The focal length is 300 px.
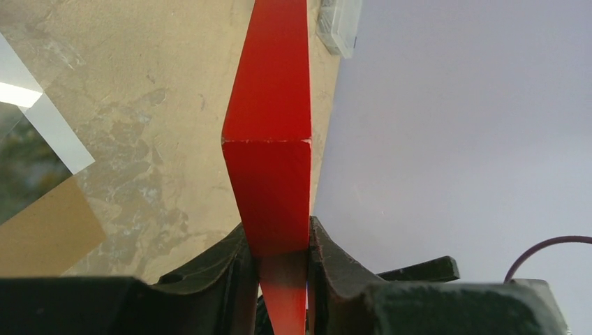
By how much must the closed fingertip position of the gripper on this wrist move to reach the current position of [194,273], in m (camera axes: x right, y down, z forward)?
(-0.019, 0.002, -0.073)

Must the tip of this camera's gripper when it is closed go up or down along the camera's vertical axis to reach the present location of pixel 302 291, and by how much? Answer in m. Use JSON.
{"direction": "down", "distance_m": 0.025}

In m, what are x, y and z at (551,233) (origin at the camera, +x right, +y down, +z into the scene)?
(0.560, 0.141, 0.660)

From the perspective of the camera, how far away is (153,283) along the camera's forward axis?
30.5 centimetres

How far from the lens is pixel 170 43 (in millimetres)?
267

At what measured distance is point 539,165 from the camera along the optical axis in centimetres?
66.1

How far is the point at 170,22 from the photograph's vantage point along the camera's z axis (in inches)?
10.35

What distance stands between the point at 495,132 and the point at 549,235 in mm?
256

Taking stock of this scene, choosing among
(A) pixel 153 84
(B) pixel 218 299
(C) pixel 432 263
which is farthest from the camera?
(C) pixel 432 263

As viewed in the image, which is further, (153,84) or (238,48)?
(238,48)

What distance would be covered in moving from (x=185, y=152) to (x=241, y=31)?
0.533 feet

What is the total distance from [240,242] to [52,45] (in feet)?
0.62

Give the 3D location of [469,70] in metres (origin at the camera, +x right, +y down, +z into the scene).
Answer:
(0.399, -0.236, 0.702)

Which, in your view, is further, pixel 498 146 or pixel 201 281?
pixel 498 146

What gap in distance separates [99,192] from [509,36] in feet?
2.73

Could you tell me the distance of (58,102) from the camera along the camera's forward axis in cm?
19.4

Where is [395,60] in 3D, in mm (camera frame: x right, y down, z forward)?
(242, -280, 762)

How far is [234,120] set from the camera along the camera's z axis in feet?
0.23

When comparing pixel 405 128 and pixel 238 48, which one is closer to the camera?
pixel 238 48

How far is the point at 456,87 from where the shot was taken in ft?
2.34

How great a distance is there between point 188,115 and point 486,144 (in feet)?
2.21

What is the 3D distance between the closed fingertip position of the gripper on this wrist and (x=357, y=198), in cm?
68.9

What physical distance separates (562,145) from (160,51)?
2.603 feet

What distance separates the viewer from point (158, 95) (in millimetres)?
266

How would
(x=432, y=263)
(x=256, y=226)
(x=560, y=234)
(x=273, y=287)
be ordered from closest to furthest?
(x=256, y=226)
(x=273, y=287)
(x=432, y=263)
(x=560, y=234)

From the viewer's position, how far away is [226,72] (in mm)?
348

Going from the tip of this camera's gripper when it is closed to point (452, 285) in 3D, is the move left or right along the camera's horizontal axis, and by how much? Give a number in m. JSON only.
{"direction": "right", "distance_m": 0.025}
